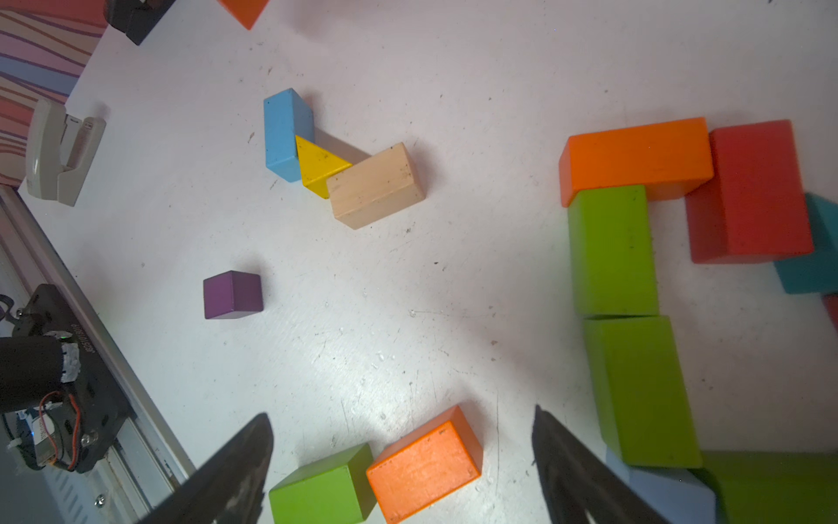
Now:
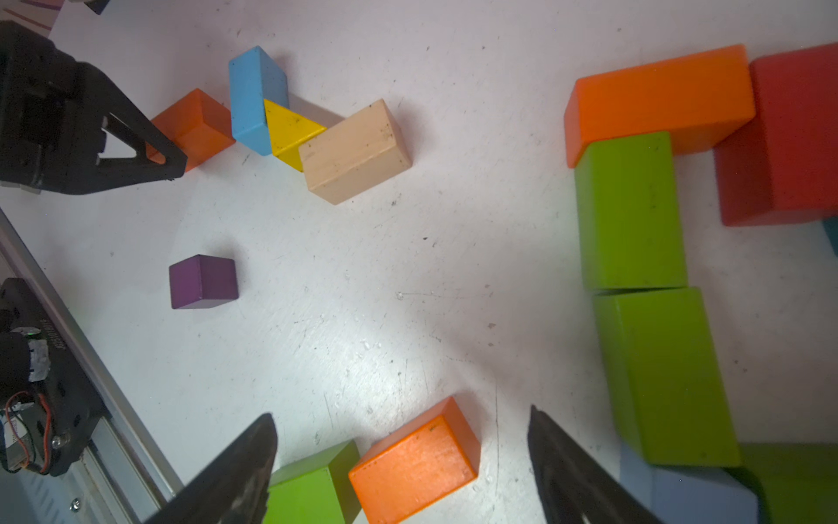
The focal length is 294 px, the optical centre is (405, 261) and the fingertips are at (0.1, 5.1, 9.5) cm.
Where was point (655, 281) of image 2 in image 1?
[633, 310]
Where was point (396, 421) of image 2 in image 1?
[407, 426]
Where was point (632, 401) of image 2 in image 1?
[613, 411]
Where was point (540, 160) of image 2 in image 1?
[538, 199]
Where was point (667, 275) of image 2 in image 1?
[642, 305]
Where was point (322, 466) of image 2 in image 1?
[342, 464]
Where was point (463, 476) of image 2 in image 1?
[468, 474]
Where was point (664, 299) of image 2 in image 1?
[640, 325]
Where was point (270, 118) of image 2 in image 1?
[301, 152]
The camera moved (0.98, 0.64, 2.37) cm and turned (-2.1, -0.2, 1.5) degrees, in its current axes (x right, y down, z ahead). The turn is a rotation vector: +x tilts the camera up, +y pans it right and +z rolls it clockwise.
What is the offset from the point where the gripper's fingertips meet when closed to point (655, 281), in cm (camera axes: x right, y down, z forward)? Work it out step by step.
In image 1: (633, 310)
Lens distortion: small
Corrected for the turn = (633, 310) rotated by (2.1, 0.2, -1.5) degrees = (635, 293)
Parallax in x = 635 - 655 = -20 px
Pixels from centre = 635 - 405 = 230 px
Depth = (focal length * move right - pixels from centre * move ahead) / parallax = (294 * 0.98 - 230 * 2.37) / (-20) = (288.12 - 545.1) / (-20) = -256.98 / (-20) = 12.8 cm
Right of the camera = (x - centre x) * depth / focal length = (655 - 405) * 12.8 / 294 = 10.9 cm
Down from the camera = (y - centre y) * depth / focal length = (281 - 261) * 12.8 / 294 = 0.9 cm
Offset = (right, down, depth) - fingertips = (10.9, 0.9, 12.8) - (0.1, 5.1, 9.5) = (10.8, -4.2, 3.3) cm
Between the fingers? no
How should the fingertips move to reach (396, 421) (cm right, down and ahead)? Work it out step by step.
In image 1: (407, 426)
Lens distortion: small
Corrected for the turn = (407, 426) rotated by (2.1, 0.2, -1.5) degrees = (412, 412)
Parallax in x = 412 - 396 = 16 px
Pixels from centre = 412 - 405 = 7 px
Depth = (focal length * move right - pixels from centre * move ahead) / parallax = (294 * 0.98 - 7 * 2.37) / 16 = (288.12 - 16.59) / 16 = 271.53 / 16 = 17.0 cm
Right of the camera ~ -0.5 cm
Down from the camera ~ 8.7 cm
Offset = (right, down, depth) - fingertips = (-0.5, 8.7, 17.0) - (0.1, 5.1, 9.5) = (-0.6, 3.6, 7.5) cm
Between the fingers? no
